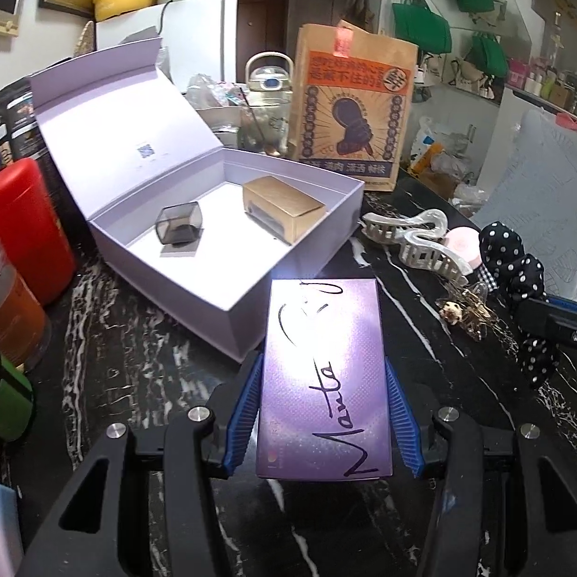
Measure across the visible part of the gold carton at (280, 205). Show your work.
Physical span ≈ 5.7 cm
Edge pixels: (267, 229), (292, 186)
Span in pixels = sqrt((292 - 267)^2 + (229 - 186)^2) = 50 px
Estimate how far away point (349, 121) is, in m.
0.335
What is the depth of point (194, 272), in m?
0.267
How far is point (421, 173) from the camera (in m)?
1.897
